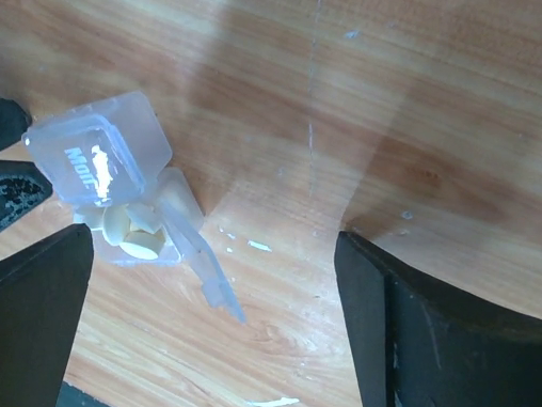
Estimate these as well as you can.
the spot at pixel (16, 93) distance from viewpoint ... 0.16 m.
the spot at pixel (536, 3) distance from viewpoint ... 0.10 m.
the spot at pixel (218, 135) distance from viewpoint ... 0.14 m.
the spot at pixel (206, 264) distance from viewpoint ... 0.18 m.
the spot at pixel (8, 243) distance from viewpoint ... 0.23 m.
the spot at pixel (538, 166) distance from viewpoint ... 0.12 m.
